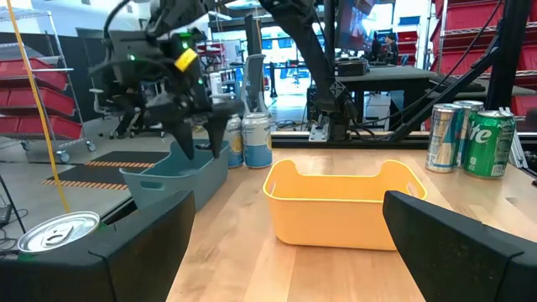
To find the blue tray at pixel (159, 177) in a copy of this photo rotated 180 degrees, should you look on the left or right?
right
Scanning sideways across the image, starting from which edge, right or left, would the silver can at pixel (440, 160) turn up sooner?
right
